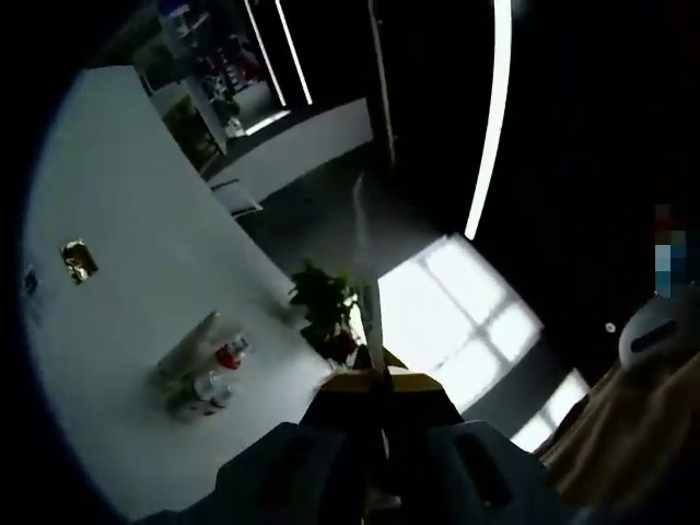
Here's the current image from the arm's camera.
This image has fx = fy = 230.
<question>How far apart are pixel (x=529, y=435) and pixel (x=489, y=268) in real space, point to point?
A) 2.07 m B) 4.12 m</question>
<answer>A) 2.07 m</answer>
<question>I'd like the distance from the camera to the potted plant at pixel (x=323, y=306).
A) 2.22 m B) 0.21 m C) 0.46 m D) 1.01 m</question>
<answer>D) 1.01 m</answer>
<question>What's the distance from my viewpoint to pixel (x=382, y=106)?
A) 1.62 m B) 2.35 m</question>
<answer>B) 2.35 m</answer>
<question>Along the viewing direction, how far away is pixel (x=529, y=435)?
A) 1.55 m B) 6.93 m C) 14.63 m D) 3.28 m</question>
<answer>A) 1.55 m</answer>
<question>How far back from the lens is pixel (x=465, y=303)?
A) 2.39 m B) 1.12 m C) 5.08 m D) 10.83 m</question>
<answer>A) 2.39 m</answer>
